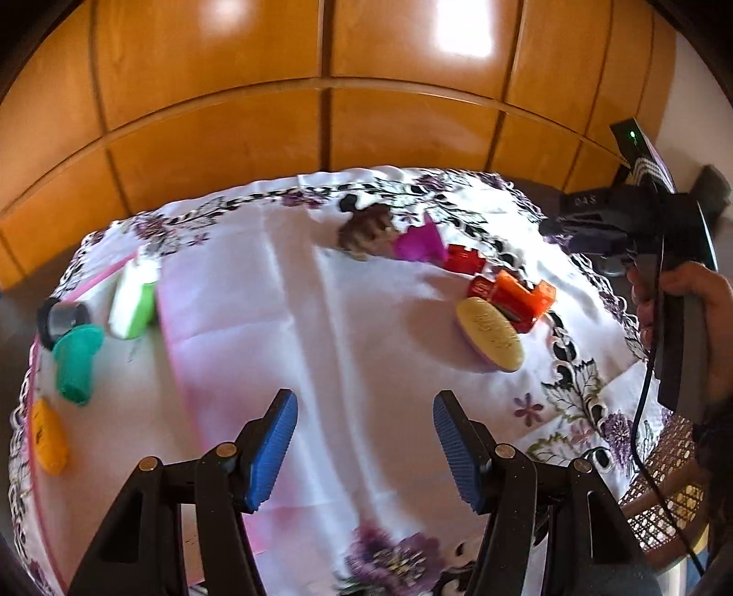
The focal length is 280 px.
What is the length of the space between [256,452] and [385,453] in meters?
0.111

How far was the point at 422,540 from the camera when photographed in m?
0.124

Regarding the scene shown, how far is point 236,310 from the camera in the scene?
0.735 ft

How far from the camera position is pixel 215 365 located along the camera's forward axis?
0.189m

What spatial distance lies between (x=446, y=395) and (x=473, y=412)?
0.107 metres

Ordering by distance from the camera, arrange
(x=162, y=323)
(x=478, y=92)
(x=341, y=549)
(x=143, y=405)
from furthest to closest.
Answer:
(x=478, y=92), (x=162, y=323), (x=143, y=405), (x=341, y=549)

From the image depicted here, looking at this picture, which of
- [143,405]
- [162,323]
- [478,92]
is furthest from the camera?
[478,92]

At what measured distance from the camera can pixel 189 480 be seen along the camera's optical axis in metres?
0.059

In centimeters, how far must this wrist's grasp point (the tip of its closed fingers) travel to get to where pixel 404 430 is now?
6.3

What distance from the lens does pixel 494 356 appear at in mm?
199

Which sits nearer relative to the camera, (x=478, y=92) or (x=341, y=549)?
(x=341, y=549)

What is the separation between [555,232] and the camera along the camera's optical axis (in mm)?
211

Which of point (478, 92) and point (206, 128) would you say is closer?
point (206, 128)

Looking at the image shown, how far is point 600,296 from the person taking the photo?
286 mm

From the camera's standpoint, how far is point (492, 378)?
205 millimetres

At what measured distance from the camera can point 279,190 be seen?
36.6cm

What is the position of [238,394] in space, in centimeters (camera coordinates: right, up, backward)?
(-8.7, -5.1, -17.7)

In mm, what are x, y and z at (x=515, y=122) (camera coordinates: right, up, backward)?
(354, 463, -467)

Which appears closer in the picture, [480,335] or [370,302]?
[480,335]

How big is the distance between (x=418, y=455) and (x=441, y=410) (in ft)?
0.277

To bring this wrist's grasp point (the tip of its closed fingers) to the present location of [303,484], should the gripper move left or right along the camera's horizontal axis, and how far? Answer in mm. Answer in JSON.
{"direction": "left", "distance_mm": 35}

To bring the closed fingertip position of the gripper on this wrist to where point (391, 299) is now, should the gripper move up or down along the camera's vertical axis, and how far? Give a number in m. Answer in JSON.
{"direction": "up", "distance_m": 0.053}

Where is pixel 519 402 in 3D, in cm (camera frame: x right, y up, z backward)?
(12.2, -6.4, -19.1)

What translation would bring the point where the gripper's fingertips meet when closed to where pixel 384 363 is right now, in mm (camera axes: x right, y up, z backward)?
(15, 3, -77)

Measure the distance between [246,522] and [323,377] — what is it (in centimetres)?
11.3

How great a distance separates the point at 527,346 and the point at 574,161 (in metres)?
0.818

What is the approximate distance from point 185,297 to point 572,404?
36.5 cm
